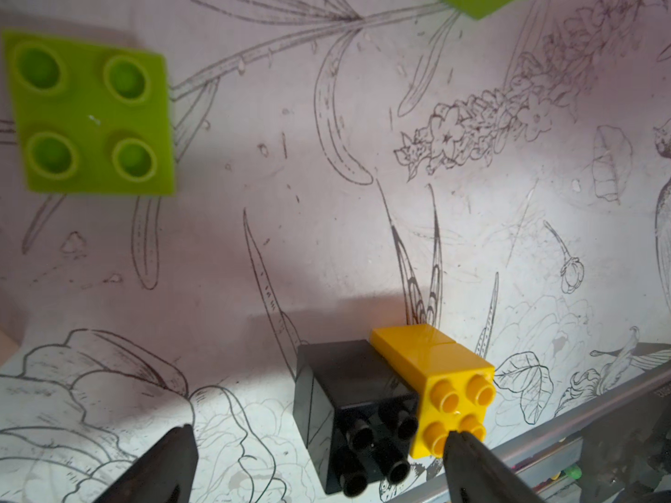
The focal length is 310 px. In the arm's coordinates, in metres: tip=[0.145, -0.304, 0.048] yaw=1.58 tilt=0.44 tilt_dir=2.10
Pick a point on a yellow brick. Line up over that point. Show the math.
Yellow brick: pixel (449, 375)
Going straight down, the gripper lands at: (317, 433)
Offset right in the image ~ 0.046 m
Offset up in the image ~ 0.013 m
Image right, in the arm's axes = (cos(yaw), sin(yaw)) = (cos(1.58), sin(1.58)) = (-0.009, 1.000)
Image up, in the arm's axes = (-sin(yaw), cos(yaw)) = (-1.000, -0.009)
Move = offset right * image right + offset up * image up = 0.046 * (-0.009, 1.000) + 0.013 * (-1.000, -0.009) = (-0.013, 0.046) m
New position = tip + move = (0.145, -0.304) + (-0.013, 0.046) = (0.132, -0.258) m
Length of the move = sqrt((-0.013)**2 + 0.046**2) = 0.048 m
Lined up before moving (within 0.02 m)? 0.048 >= 0.02, so no
